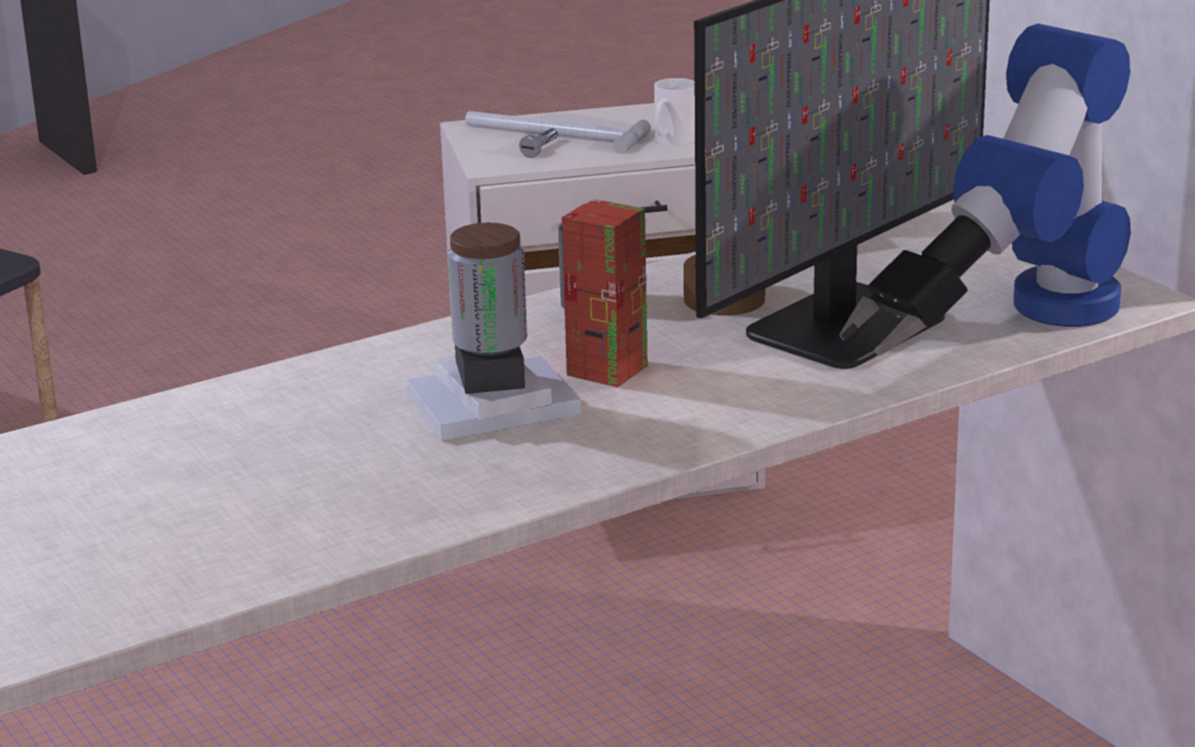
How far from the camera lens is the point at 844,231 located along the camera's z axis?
9.143ft

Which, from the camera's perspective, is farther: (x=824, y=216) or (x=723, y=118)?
(x=824, y=216)

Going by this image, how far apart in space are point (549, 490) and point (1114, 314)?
0.820 meters

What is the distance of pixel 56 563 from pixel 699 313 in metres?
0.772

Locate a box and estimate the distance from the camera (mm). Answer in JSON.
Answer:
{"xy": [605, 291], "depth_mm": 2663}

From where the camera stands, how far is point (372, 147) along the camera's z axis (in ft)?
19.504

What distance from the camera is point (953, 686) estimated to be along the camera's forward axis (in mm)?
3535

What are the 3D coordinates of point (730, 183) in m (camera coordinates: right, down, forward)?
(0.151, -0.215, 2.592)

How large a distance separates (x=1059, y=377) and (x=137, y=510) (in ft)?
4.694

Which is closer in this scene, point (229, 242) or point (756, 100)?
point (756, 100)

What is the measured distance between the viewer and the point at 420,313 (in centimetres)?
493.1

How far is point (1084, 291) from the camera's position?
2846 mm

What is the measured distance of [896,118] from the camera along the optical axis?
9.203ft

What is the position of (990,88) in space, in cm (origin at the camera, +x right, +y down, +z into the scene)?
(56.0, -40.7, 325.8)

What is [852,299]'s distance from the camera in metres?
2.859

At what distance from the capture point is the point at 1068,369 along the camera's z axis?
2.786m

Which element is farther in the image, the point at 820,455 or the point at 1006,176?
the point at 820,455

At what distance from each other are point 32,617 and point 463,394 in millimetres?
587
